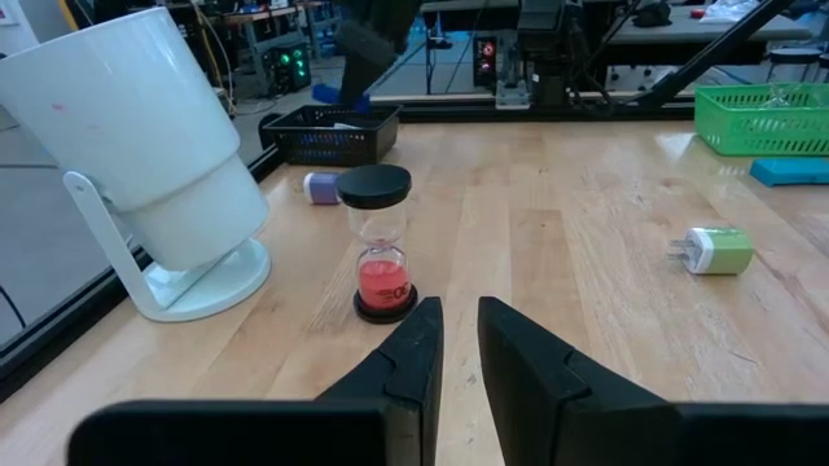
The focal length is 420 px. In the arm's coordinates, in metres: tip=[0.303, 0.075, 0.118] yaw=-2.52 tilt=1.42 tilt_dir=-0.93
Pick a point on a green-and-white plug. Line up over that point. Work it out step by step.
Green-and-white plug: at (713, 250)
Going straight down, the gripper lands: below the image
Gap right in the image ≈ 0.185 m
Gap up in the image ≈ 0.162 m
Image right, in the arm's axes = (cos(yaw), sin(yaw)) = (cos(-2.52), sin(-2.52)) = (-0.813, -0.582)
Image up, in the arm's axes = (-sin(yaw), cos(yaw)) = (0.582, -0.813)
Move = gap right * image right + gap up * image up = 0.185 * (-0.813, -0.582) + 0.162 * (0.582, -0.813) = (-0.056, -0.239) m
Target = tip + move = (0.303, 0.075) + (-0.056, -0.239) = (0.247, -0.164) m
Length of the move = sqrt((-0.056)^2 + (-0.239)^2) = 0.245 m
Already lined up (within 0.02 m)? 0.245 >= 0.02, so no
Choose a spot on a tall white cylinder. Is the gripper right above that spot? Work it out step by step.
Tall white cylinder: at (143, 143)
Going straight down, the gripper lands: below the image
Gap right in the image ≈ -0.168 m
Gap up in the image ≈ 0.147 m
Image right, in the arm's axes = (cos(yaw), sin(yaw)) = (cos(-2.52), sin(-2.52)) = (-0.813, -0.582)
Image up, in the arm's axes = (-sin(yaw), cos(yaw)) = (0.582, -0.813)
Move = gap right * image right + gap up * image up = -0.168 * (-0.813, -0.582) + 0.147 * (0.582, -0.813) = (0.222, -0.022) m
Target = tip + move = (0.303, 0.075) + (0.222, -0.022) = (0.525, 0.053) m
Length of the move = sqrt(0.222^2 + (-0.022)^2) = 0.223 m
Lined up (within 0.02 m)? 0.223 >= 0.02, so no
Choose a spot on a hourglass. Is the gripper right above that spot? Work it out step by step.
Hourglass: at (382, 246)
Going straight down, the gripper lands: below the image
Gap right in the image ≈ -0.039 m
Gap up in the image ≈ 0.145 m
Image right, in the arm's axes = (cos(yaw), sin(yaw)) = (cos(-2.52), sin(-2.52)) = (-0.813, -0.582)
Image up, in the arm's axes = (-sin(yaw), cos(yaw)) = (0.582, -0.813)
Move = gap right * image right + gap up * image up = -0.039 * (-0.813, -0.582) + 0.145 * (0.582, -0.813) = (0.116, -0.095) m
Target = tip + move = (0.303, 0.075) + (0.116, -0.095) = (0.419, -0.020) m
Length of the move = sqrt(0.116^2 + (-0.095)^2) = 0.150 m
Lined up (within 0.02 m)? 0.150 >= 0.02, so no
